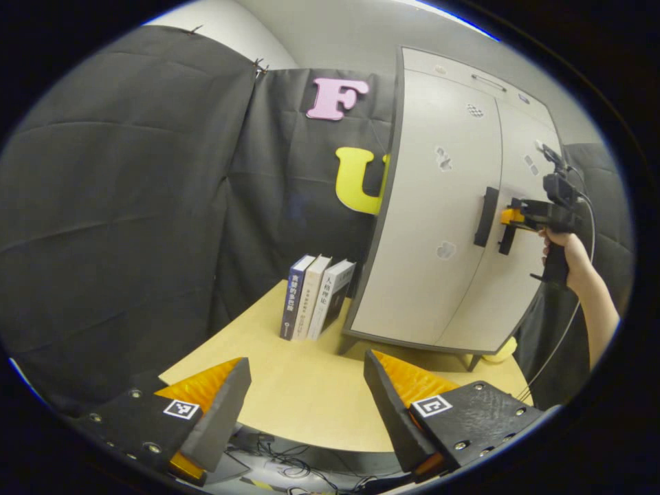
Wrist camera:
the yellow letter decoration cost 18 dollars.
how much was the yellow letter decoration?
it cost 18 dollars.
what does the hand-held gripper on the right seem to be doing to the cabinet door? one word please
opening
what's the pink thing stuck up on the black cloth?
it's a pink letter f.
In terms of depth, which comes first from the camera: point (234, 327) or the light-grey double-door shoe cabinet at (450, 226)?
light-grey double-door shoe cabinet at (450, 226)
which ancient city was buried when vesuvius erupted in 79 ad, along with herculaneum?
pompeii, in italy
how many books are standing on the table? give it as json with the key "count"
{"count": 3}
